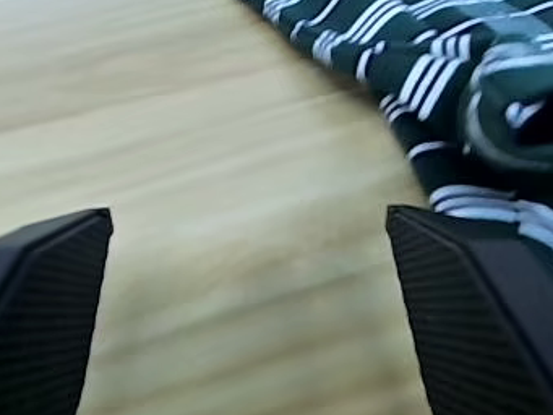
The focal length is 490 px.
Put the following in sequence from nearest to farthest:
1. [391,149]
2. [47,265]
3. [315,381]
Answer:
1. [47,265]
2. [315,381]
3. [391,149]

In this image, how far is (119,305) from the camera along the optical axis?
0.11 metres

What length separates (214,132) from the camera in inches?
5.78

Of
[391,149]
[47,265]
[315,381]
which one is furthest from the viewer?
[391,149]

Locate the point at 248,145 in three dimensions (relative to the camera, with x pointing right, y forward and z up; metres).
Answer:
(-0.008, 0.145, 0.018)

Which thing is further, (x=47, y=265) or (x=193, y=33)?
(x=193, y=33)

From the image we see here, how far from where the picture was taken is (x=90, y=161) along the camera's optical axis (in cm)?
13.6

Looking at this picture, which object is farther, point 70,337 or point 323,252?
point 323,252

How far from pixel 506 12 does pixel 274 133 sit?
85 millimetres

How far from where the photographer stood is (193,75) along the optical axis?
0.16m

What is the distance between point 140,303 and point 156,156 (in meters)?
0.04

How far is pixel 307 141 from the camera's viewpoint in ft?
0.48

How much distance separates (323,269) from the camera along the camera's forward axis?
127mm

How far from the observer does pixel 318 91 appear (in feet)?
0.52

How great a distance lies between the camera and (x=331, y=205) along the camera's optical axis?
0.14 metres

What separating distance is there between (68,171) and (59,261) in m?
0.07

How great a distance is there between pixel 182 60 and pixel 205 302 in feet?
0.28

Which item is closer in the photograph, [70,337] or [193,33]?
[70,337]

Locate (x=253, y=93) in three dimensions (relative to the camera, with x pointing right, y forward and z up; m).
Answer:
(-0.007, 0.157, 0.036)

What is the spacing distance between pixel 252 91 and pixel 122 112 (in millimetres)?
42

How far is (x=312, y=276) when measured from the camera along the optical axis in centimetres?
12.6

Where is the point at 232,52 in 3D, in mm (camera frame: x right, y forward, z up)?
(-15, 166, 53)

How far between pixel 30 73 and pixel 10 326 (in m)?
0.12
